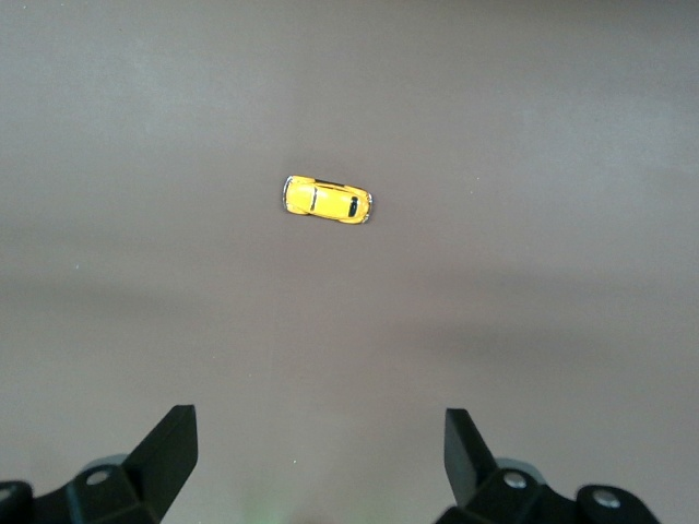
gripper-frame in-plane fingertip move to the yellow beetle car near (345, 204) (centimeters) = 0.6 right, then 9.0 up
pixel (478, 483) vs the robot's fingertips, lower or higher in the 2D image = lower
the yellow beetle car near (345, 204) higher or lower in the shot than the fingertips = higher
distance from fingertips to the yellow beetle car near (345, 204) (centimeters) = 38.2
